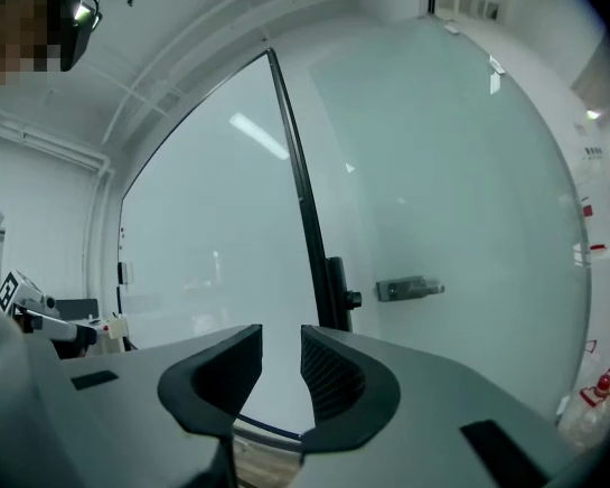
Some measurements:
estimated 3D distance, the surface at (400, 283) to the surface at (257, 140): 64 centimetres
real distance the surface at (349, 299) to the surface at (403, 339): 53 centimetres
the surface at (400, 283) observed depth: 55 centimetres
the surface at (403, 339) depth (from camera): 54 centimetres
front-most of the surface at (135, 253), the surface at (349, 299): the surface at (349, 299)
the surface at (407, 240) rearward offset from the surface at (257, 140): 16 centimetres
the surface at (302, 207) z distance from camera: 24 centimetres
